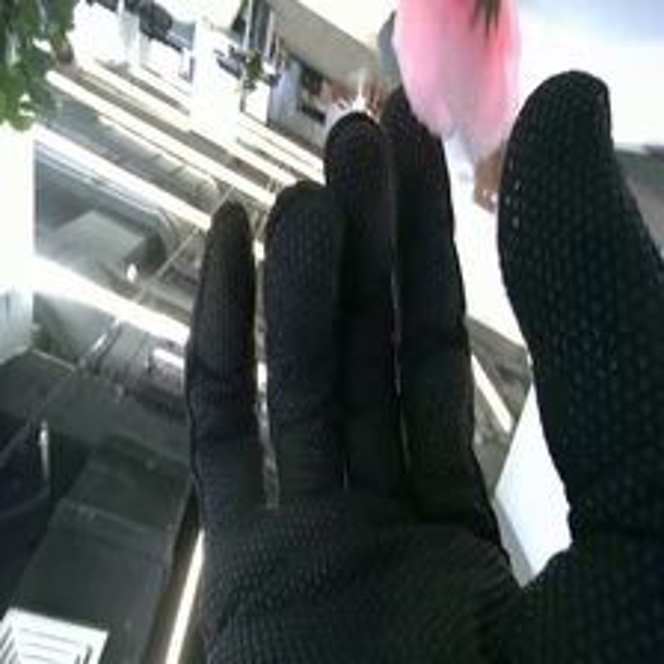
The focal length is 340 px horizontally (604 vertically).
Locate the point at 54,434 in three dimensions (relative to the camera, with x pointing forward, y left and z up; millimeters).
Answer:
(2648, 2237, -472)

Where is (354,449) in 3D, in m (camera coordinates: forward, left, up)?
(0.096, -0.005, -0.019)

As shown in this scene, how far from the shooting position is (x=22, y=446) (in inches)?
99.90

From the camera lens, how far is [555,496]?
2847 millimetres

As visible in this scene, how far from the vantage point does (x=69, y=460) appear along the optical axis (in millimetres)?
2625

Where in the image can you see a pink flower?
(457, 66)

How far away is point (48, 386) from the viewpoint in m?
2.86

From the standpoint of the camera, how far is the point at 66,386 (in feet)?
9.54

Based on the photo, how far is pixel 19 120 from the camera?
227.0 centimetres

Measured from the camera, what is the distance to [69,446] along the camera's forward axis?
8.691ft

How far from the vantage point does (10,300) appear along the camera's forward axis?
2.90 metres
